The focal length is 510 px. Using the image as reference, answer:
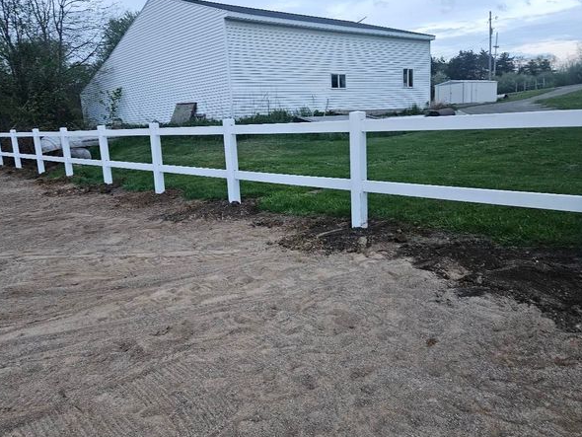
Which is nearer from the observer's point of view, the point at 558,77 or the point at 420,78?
the point at 420,78

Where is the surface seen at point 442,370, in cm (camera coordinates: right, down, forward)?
(84, 85, 286)

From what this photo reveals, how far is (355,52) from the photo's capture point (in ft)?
84.9

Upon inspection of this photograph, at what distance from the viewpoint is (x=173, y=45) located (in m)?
23.6

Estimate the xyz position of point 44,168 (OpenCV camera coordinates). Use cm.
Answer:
(-701, -143, 1421)

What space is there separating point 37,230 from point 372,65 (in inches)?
897

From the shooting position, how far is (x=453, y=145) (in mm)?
13435

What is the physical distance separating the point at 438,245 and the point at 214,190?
4.59m

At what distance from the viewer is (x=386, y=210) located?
6.32 meters

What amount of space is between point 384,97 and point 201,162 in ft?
57.1

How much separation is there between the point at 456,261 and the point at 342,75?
22297mm

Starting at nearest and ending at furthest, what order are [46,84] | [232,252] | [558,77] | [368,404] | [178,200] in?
[368,404] → [232,252] → [178,200] → [46,84] → [558,77]

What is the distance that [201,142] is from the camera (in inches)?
733

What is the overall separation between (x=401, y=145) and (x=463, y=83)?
3201 centimetres

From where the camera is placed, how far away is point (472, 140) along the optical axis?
46.9ft

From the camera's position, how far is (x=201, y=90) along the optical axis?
22.6 metres

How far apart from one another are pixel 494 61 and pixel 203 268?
3410 inches

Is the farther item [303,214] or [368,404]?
[303,214]

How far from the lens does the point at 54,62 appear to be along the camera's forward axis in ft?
78.2

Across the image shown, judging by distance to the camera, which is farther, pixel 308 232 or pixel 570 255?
pixel 308 232

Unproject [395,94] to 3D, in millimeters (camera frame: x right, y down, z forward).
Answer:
(5709, -6831, 28122)

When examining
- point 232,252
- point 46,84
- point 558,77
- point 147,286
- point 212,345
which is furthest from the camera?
point 558,77

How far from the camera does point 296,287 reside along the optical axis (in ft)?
13.7
